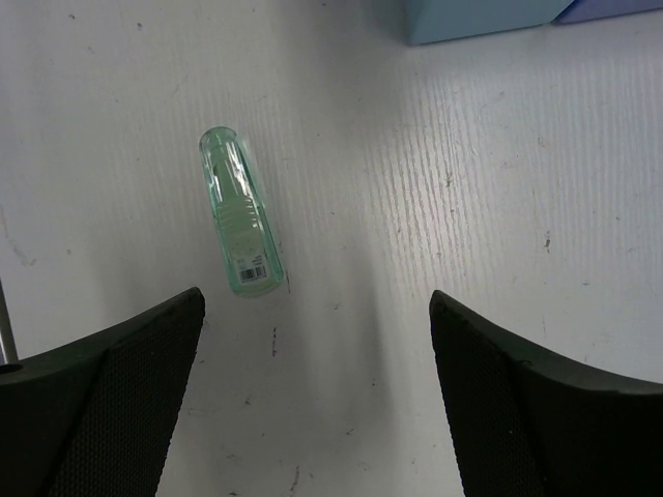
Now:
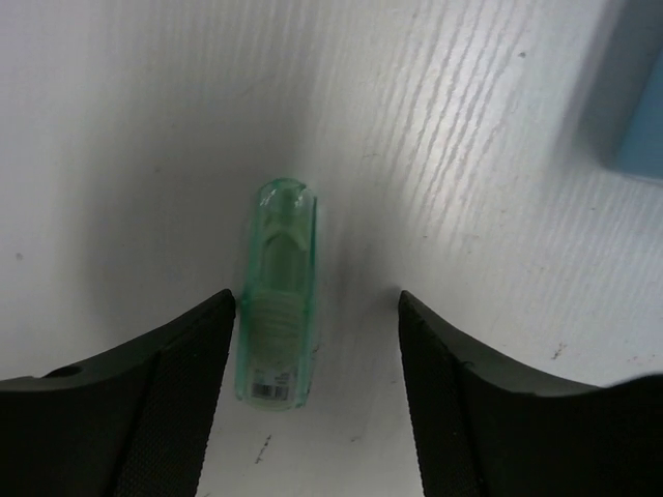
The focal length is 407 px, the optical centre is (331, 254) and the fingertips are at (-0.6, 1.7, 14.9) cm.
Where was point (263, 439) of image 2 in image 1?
[270, 330]
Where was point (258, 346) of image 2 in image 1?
[233, 242]
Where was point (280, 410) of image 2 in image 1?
[268, 291]
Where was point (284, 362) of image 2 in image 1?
[254, 248]
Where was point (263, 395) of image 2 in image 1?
[249, 278]
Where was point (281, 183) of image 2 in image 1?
[212, 129]
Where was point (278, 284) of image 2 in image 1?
[230, 194]
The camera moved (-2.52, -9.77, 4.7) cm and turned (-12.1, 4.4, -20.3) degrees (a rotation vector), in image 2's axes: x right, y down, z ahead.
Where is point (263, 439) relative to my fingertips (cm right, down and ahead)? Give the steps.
In image 1: (270, 330)
Lens distortion: small
Without the rotation = (270, 330) rotated by (12.1, -4.4, 20.3) degrees = (231, 214)
Disparity in y = 214 - 439 = -225 px
Pixels from centre = 214 - 254 = -40 px
Depth = (focal length * move down - pixels from centre * move ahead) / disparity = (407 * (-9.77) - (-40) * 4.7) / (-225) = (-3976.39 - (-188)) / (-225) = -3788.39 / (-225) = 16.8 cm
Right of the camera = (x - centre x) * depth / focal length = (263 - 331) * 16.8 / 407 = -2.8 cm
Down from the camera = (y - centre y) * depth / focal length = (439 - 254) * 16.8 / 407 = 7.6 cm
From the fingertips = (right, down, depth) - fingertips = (-2.8, 7.6, 16.8) - (-0.6, 1.7, 14.9) = (-2.2, 5.9, 1.9) cm
Would the fingertips close on that exact spot? no
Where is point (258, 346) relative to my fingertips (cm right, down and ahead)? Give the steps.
In image 1: (233, 242)
Lens distortion: small
Without the rotation = (233, 242) rotated by (12.1, -4.4, 20.3) degrees = (222, 113)
Disparity in y = 113 - 346 = -233 px
Pixels from centre = 113 - 254 = -141 px
Depth = (focal length * move down - pixels from centre * move ahead) / disparity = (407 * (-9.77) - (-141) * 4.7) / (-233) = (-3976.39 - (-662.7)) / (-233) = -3313.69 / (-233) = 14.2 cm
Right of the camera = (x - centre x) * depth / focal length = (258 - 331) * 14.2 / 407 = -2.5 cm
Down from the camera = (y - centre y) * depth / focal length = (346 - 254) * 14.2 / 407 = 3.2 cm
From the fingertips = (right, down, depth) - fingertips = (-2.5, 3.2, 14.2) - (-0.6, 1.7, 14.9) = (-1.9, 1.5, -0.7) cm
Would the fingertips close on that exact spot? yes
